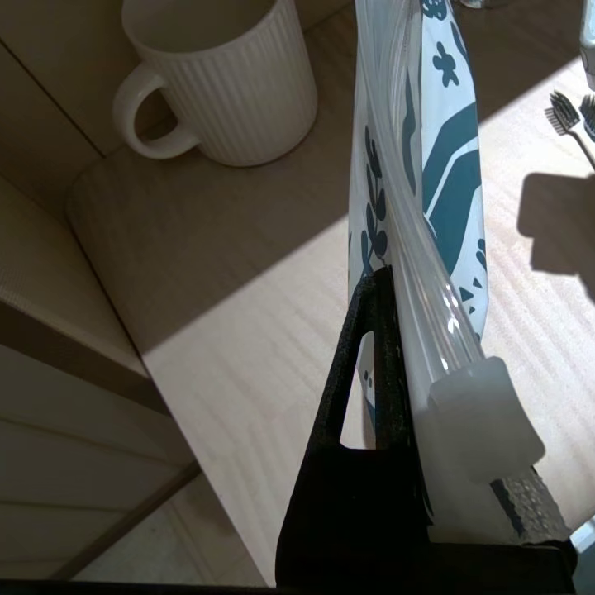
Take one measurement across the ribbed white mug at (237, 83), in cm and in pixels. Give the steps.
Actual size ≈ 11.2 cm
Edge pixels: (122, 83), (314, 83)
Size in pixels = 314 - 122 = 192 px
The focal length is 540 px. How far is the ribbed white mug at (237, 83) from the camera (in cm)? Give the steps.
Distance = focal length × actual size / size in pixels = 540 × 11.2 / 192 = 31.5 cm
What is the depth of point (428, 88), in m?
0.15
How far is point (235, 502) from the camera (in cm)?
27.8
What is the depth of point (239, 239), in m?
0.34
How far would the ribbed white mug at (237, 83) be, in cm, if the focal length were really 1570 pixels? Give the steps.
Distance = focal length × actual size / size in pixels = 1570 × 11.2 / 192 = 91.6 cm
